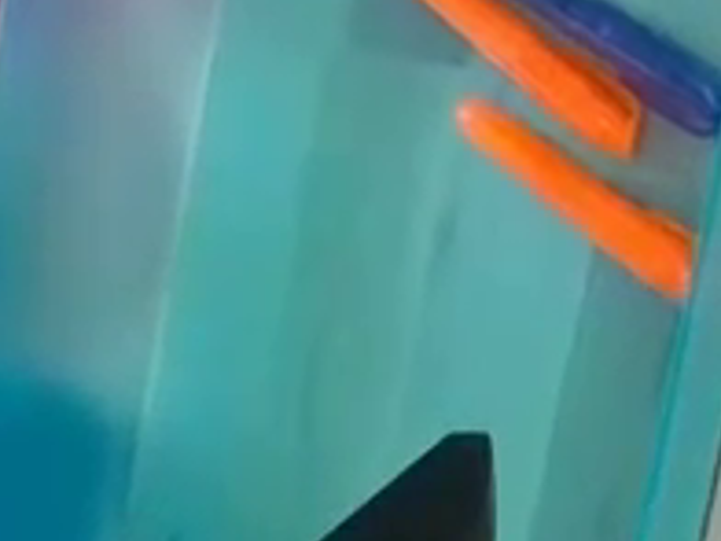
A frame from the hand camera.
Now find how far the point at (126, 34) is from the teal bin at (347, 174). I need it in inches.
2.8 inches.
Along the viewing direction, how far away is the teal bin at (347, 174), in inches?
12.8 inches.
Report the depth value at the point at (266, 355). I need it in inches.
13.3 inches.
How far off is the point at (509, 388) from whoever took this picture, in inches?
11.7 inches.
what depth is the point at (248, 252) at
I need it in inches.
13.5 inches.
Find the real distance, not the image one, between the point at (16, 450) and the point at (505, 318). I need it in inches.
5.3 inches.
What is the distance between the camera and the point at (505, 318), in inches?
11.7 inches.
